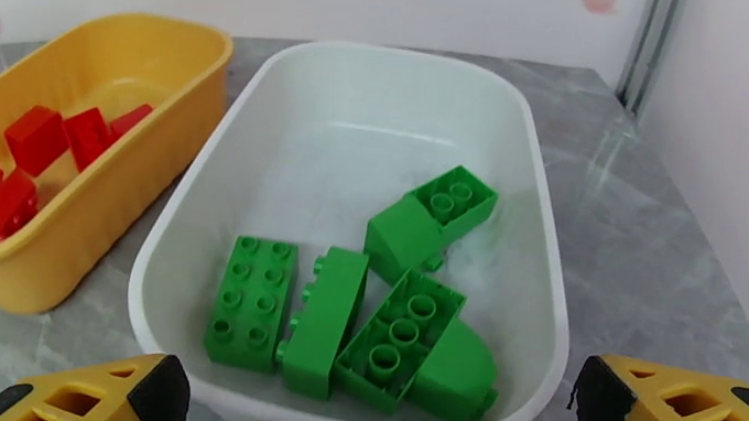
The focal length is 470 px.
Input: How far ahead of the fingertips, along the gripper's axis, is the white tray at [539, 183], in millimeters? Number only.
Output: 127
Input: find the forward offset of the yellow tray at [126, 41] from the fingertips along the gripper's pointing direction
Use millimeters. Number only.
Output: 281
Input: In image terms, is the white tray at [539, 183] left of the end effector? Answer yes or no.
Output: No.
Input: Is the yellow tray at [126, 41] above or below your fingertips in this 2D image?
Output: Above.
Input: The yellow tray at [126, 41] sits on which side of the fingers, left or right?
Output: left
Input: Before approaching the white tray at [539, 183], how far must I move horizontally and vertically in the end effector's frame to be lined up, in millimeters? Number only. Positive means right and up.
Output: (74, -24)
